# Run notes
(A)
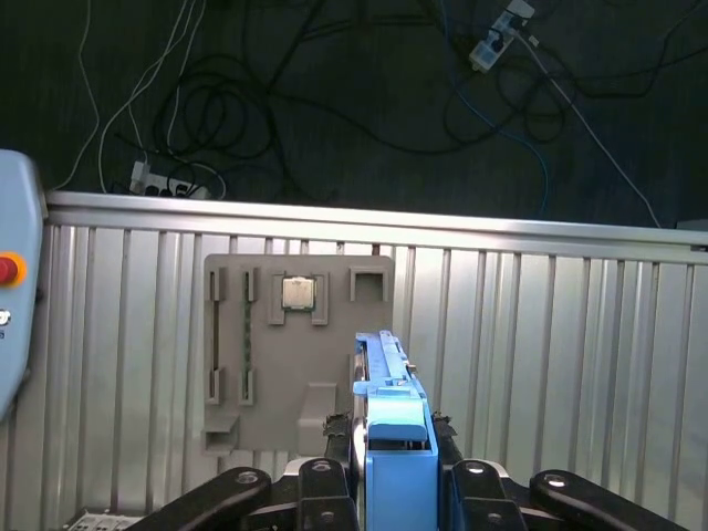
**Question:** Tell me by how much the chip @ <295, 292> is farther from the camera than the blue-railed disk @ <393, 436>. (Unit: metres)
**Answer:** 0.34 m behind.

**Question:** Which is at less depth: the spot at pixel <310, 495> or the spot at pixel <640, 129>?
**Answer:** The spot at pixel <310, 495> is closer.

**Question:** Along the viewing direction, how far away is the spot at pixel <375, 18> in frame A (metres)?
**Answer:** About 1.30 m from the camera.

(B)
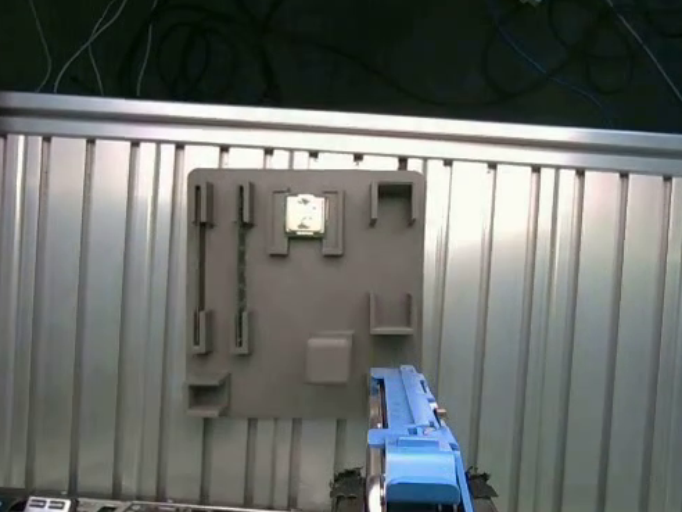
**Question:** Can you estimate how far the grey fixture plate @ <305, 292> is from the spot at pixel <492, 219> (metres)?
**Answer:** ~0.18 m

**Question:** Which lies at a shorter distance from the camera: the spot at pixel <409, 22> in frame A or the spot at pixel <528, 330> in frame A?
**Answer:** It looks like the spot at pixel <528, 330> in frame A is nearer.

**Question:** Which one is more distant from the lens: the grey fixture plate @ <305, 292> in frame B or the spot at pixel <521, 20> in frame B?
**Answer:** Farther: the spot at pixel <521, 20> in frame B

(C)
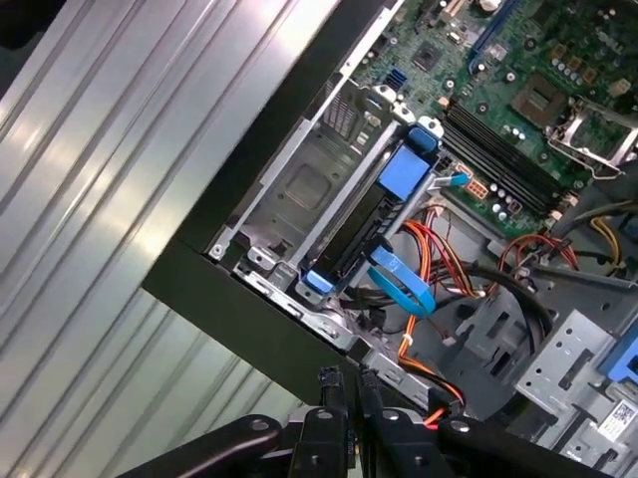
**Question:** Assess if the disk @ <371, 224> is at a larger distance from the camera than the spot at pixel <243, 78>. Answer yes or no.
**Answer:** no

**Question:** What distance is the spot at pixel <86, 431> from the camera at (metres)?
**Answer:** Around 0.40 m.

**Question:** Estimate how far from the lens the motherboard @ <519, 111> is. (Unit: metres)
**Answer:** I'd say 0.37 m.

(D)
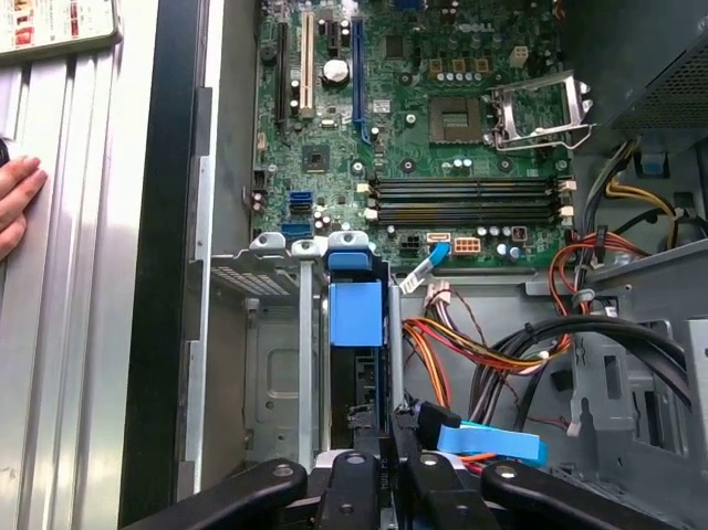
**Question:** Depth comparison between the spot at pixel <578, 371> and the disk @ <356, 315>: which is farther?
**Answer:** The spot at pixel <578, 371> is further.

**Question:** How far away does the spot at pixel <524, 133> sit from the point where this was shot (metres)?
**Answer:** 0.35 m from the camera.

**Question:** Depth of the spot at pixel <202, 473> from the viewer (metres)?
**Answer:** Around 0.17 m.

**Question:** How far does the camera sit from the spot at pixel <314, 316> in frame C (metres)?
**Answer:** The camera is 0.23 m from the spot at pixel <314, 316> in frame C.

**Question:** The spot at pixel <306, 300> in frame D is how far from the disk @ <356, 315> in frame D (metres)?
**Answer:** The distance is about 0.02 m.

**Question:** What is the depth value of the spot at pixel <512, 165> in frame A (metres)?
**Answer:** 1.32 m or so.

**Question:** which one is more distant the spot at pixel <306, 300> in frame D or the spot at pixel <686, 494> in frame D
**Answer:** The more distant is the spot at pixel <686, 494> in frame D.

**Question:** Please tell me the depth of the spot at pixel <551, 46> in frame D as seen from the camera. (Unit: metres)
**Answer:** 0.36 m.

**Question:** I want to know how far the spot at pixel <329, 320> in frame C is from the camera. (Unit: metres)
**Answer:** Roughly 0.23 m.

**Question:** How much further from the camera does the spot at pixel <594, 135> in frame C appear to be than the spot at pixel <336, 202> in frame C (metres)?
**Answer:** It's 0.13 m deeper.

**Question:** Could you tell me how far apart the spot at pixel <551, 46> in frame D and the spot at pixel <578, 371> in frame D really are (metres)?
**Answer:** Roughly 0.27 m.

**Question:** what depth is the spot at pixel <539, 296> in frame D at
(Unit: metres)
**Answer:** Around 0.33 m.

